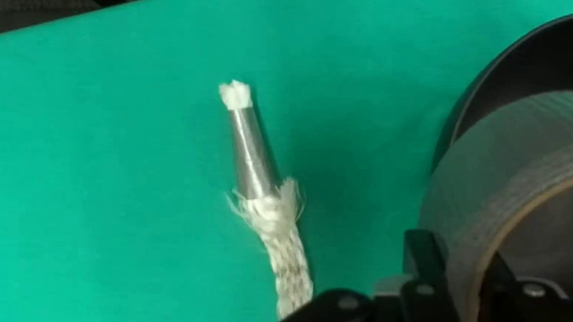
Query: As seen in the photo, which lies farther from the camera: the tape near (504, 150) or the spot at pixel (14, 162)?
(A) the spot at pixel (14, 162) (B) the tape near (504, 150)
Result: (A) the spot at pixel (14, 162)
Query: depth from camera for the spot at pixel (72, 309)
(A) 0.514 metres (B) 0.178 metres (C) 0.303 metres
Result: (C) 0.303 metres
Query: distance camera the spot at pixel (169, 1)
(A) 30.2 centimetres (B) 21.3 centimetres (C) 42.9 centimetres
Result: (A) 30.2 centimetres
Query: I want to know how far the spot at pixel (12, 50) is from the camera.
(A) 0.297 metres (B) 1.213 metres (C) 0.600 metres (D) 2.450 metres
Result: (A) 0.297 metres
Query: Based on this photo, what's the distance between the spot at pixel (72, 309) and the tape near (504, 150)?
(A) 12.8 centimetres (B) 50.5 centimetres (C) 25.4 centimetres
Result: (C) 25.4 centimetres
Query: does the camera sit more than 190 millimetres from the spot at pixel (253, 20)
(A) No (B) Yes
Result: (B) Yes
